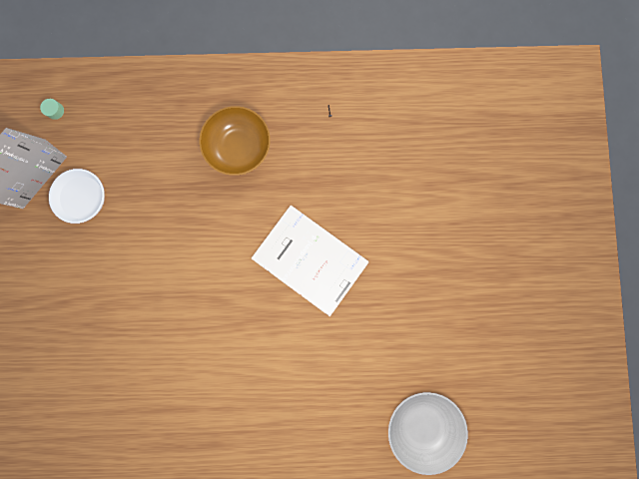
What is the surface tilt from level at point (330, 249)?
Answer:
0°
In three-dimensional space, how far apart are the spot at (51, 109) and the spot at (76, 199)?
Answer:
18 centimetres
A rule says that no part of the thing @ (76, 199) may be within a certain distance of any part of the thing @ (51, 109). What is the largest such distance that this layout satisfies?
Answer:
12 centimetres
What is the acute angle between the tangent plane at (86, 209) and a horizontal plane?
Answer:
0°
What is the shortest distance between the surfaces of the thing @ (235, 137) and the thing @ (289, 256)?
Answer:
10 centimetres
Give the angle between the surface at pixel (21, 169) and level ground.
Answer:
90°
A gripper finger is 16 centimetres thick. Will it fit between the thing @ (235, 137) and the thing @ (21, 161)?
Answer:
Yes
